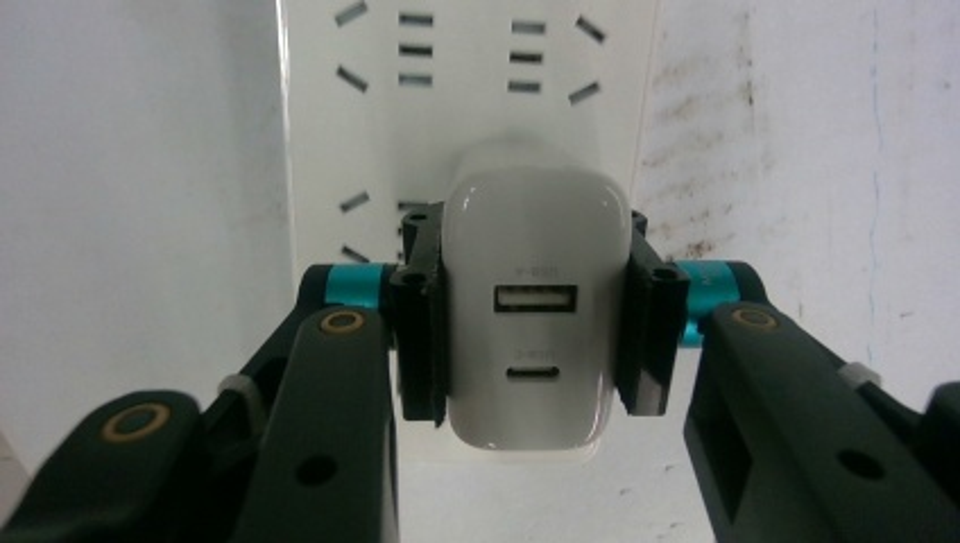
Is the white charger @ x=535, y=243 more than 1.4 cm wide, edge to edge?
A) Yes
B) No
-> A
So how far away from us is the white charger @ x=535, y=243 in this picture?
A) 2 cm
B) 7 cm
C) 12 cm
D) 4 cm
-> B
